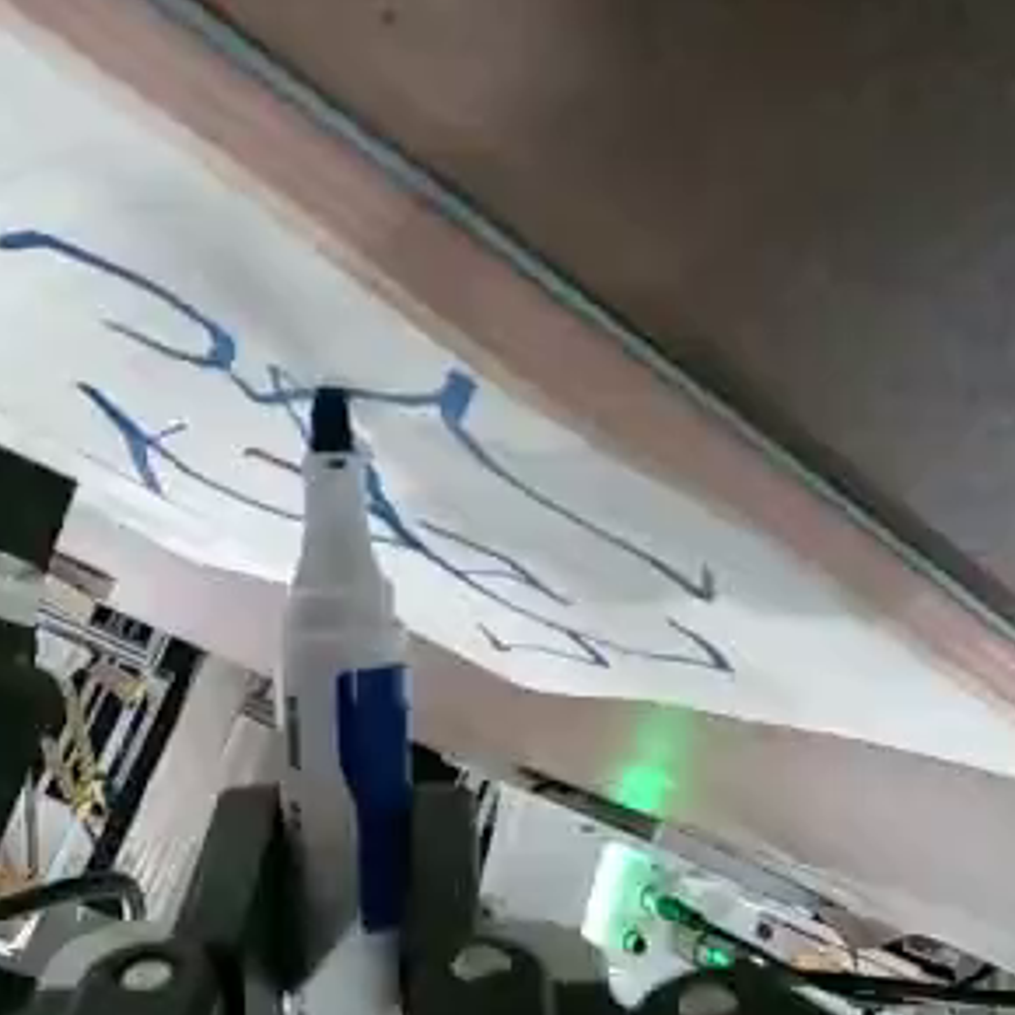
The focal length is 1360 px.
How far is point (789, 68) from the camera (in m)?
0.072
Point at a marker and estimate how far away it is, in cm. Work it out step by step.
Location: (344, 684)
Edge pixels: (281, 794), (407, 794)
Size in the image = 407 − 281 = 126 px
Actual size ≈ 1.3 cm
Distance = focal length × actual size / size in the image = 1360 × 1.3 / 126 = 14.0 cm
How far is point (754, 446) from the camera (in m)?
0.124
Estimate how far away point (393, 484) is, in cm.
16.7
